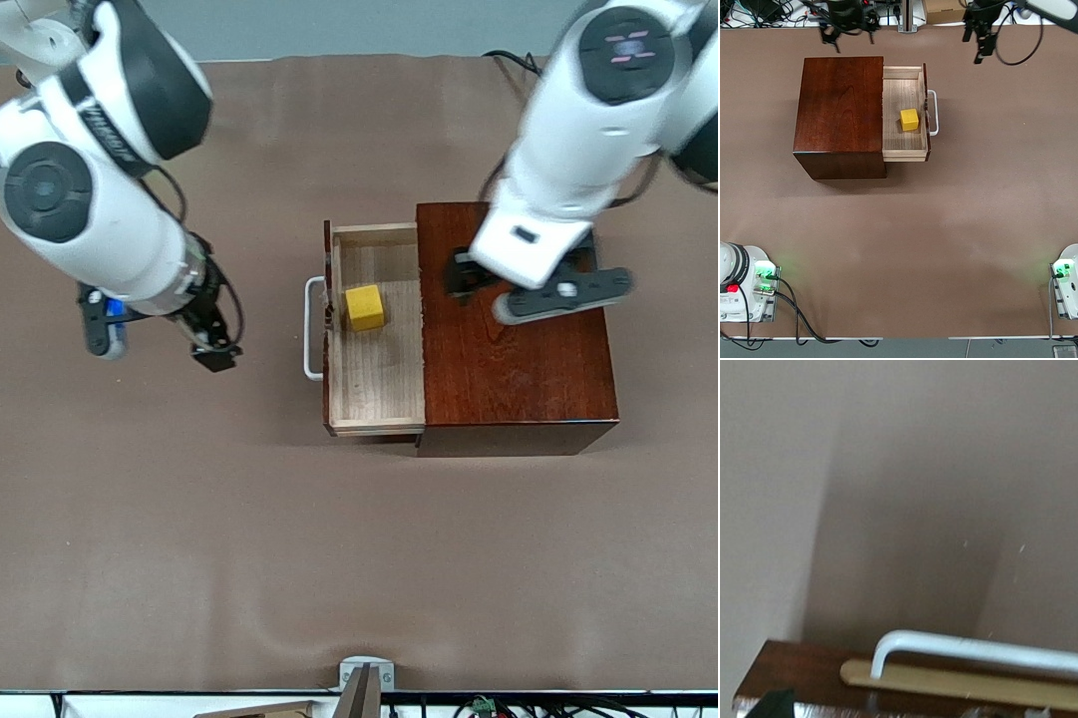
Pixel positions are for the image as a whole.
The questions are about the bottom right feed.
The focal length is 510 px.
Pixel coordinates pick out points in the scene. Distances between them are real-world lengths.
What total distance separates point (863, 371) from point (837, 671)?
24.4 cm

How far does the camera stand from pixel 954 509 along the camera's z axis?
18.68 inches

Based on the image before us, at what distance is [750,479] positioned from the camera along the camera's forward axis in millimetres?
470

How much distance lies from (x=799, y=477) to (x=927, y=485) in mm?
113

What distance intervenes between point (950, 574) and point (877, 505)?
0.323 feet

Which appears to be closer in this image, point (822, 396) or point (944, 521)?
point (822, 396)

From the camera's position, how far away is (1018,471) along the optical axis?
0.461 m

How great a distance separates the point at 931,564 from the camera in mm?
493

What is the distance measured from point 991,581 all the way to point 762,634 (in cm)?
22.6

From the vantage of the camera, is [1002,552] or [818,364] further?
[1002,552]

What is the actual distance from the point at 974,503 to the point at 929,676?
0.572ft

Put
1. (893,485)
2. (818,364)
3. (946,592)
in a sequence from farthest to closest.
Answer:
(946,592) > (893,485) > (818,364)

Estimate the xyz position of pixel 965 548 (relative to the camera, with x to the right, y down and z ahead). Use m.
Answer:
(0.064, 0.009, 0.486)

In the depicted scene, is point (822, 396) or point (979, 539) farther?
point (979, 539)

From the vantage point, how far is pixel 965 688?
1.176 ft

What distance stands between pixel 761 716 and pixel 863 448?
13.44 inches

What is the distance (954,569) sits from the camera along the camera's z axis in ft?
1.620

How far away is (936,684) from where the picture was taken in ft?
1.179

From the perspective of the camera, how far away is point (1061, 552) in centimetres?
48.7

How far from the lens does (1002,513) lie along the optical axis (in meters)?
0.475

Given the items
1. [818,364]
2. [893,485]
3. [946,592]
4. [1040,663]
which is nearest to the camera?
[1040,663]

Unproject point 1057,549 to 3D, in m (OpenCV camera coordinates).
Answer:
(0.156, 0.011, 0.486)

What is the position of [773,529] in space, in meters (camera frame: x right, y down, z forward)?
(-0.111, -0.010, 0.485)
